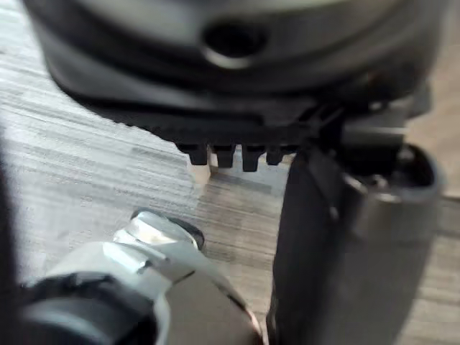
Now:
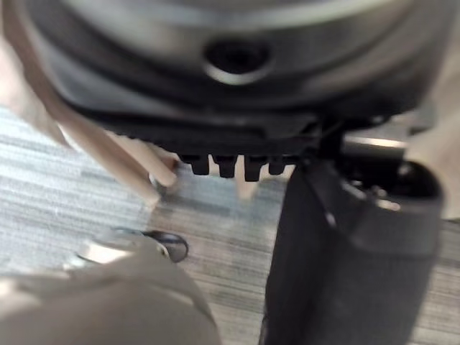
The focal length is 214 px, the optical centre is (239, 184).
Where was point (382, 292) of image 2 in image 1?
moved
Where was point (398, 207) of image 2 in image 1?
moved
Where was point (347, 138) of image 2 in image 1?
moved
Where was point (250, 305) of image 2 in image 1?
hidden
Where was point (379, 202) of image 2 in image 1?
moved
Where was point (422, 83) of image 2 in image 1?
on the gripper
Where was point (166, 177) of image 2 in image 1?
hidden
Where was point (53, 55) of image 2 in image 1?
moved
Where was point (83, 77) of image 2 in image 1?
moved
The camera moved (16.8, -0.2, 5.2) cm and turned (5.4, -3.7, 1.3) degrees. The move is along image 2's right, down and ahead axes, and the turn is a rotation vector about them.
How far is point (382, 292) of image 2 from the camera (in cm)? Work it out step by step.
In image 1: it moved, so can't triangulate
Estimated depth: about 4.7 cm
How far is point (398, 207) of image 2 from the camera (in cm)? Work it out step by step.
In image 1: it moved, so can't triangulate
Estimated depth: about 4.4 cm
